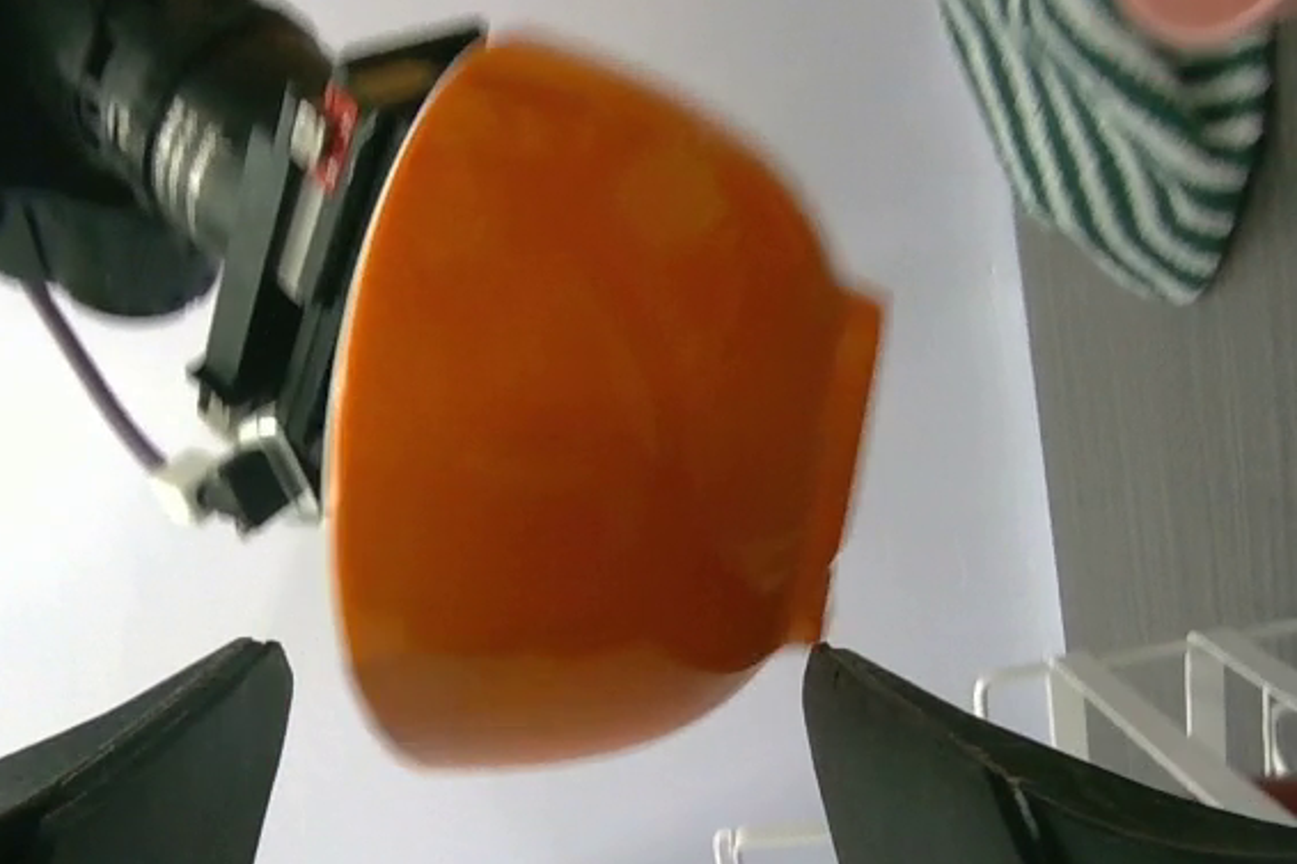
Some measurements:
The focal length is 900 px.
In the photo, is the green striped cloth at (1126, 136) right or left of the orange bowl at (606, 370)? right
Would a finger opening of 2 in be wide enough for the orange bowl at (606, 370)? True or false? false
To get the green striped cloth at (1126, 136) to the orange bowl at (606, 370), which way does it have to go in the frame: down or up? down
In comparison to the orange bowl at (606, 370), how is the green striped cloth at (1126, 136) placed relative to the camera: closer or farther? farther
